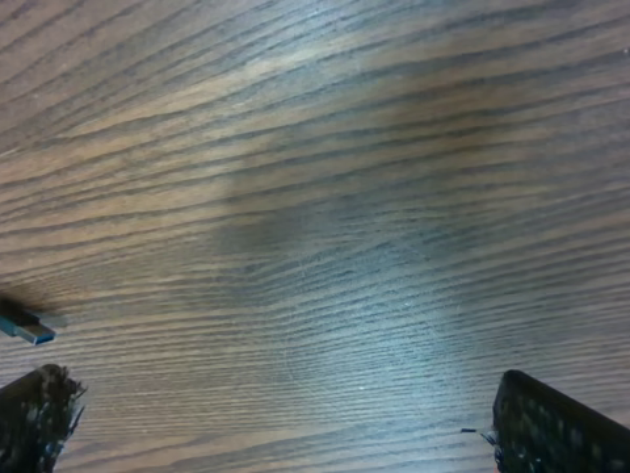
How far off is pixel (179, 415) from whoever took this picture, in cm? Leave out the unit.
21.9
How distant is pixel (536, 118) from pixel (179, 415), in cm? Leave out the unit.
20.9
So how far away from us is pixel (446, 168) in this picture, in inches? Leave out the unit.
5.8
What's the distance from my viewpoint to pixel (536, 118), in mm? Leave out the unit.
136
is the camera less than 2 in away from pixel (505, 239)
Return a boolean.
False
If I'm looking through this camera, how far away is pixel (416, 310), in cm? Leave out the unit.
17.1
